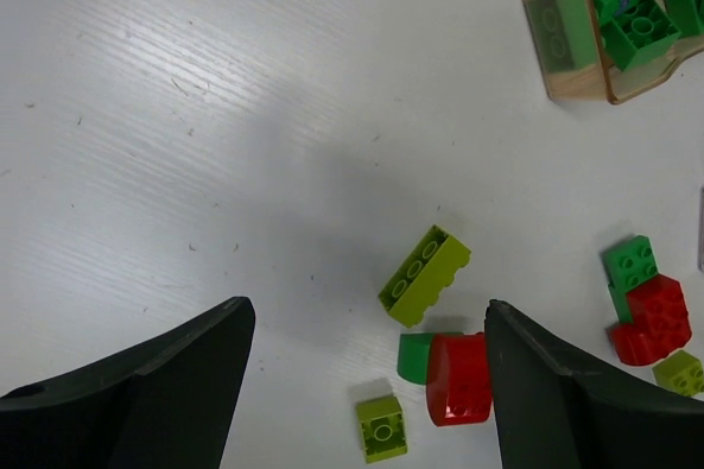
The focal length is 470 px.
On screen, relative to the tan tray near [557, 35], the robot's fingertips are lower.
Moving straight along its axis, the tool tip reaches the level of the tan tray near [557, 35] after 189mm.
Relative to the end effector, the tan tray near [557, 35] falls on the right.
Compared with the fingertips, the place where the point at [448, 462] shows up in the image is lower.
